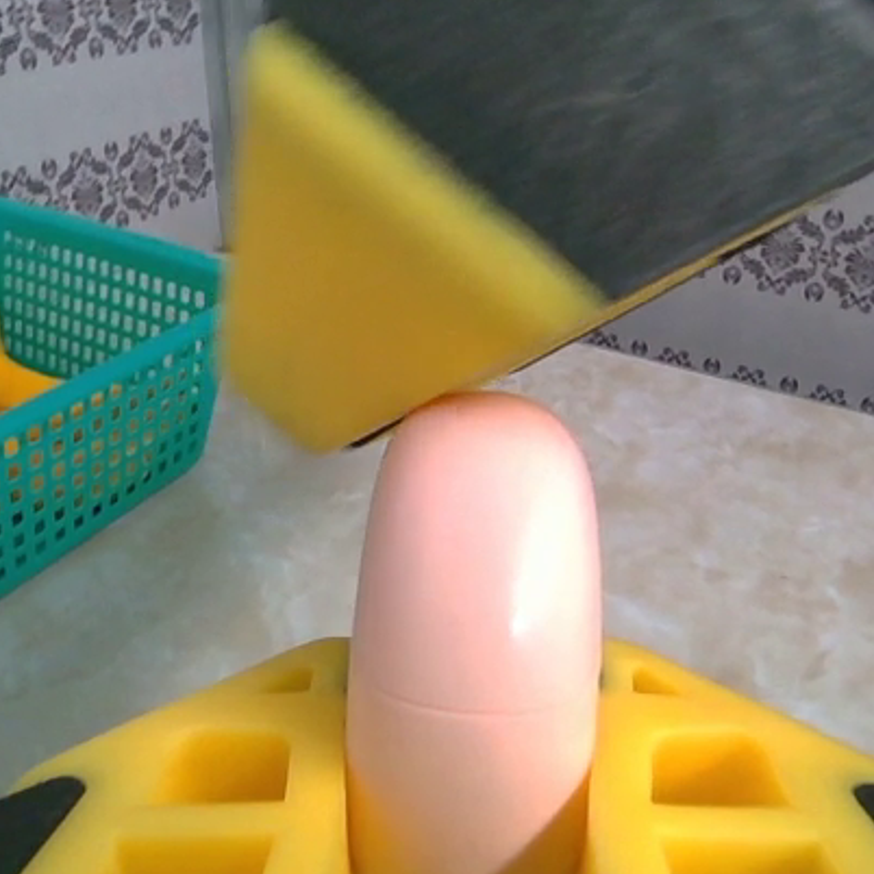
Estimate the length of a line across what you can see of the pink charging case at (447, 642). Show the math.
Real size ~ 2.0 cm
Endpoints: (352, 639), (602, 649)
Apparent size = sqrt((602 - 352)**2 + (649 - 639)**2) = 250 px
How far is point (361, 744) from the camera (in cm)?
6.5
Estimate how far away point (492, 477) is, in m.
0.067
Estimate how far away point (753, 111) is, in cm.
6.4
